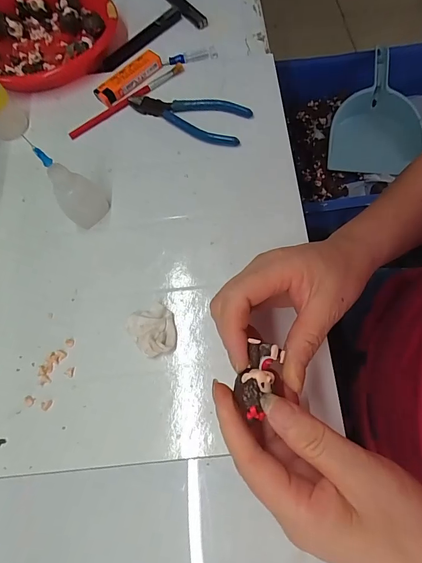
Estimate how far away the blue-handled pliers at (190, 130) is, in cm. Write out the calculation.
Opposite edges: (128, 100), (253, 116)
Physical size across the line of sight ≈ 12.7 cm
Apparent size = √((253 - 128)² + (116 - 100)²) = 126 px
Focal length ≈ 360 px
Distance from the camera = focal length · physical size / apparent size = 360 · 12.7 / 126 = 36.3 cm
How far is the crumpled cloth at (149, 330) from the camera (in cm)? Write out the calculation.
Opposite edges: (145, 310), (165, 355)
Physical size across the line of sight ≈ 4.0 cm
Apparent size = √((165 - 145)² + (355 - 310)²) = 49 px
Distance from the camera = focal length · physical size / apparent size = 360 · 4.0 / 49 = 29.4 cm
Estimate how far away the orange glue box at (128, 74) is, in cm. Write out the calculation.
Opposite edges: (99, 100), (159, 55)
Physical size across the line of sight ≈ 8.1 cm
Apparent size = √((159 - 99)² + (100 - 55)²) = 75 px
Distance from the camera = focal length · physical size / apparent size = 360 · 8.1 / 75 = 38.9 cm
